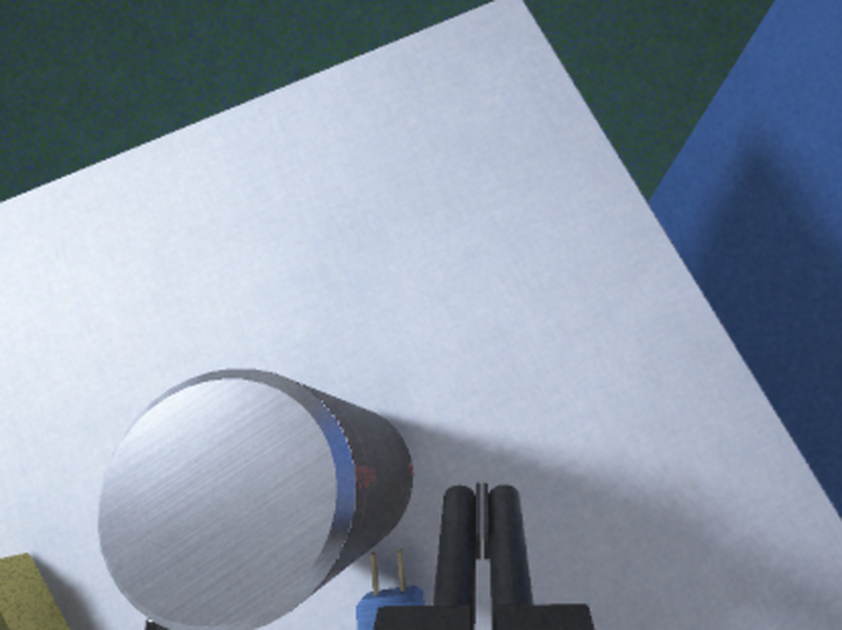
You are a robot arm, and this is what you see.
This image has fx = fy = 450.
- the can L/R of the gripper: left
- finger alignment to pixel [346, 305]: left: 7.4 cm and up: 2.8 cm
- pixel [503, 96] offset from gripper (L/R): right: 1.5 cm
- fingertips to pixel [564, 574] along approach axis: 4.1 cm
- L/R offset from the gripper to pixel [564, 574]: right: 4.1 cm
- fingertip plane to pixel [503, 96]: 20.2 cm
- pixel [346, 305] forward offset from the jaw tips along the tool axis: 12.5 cm
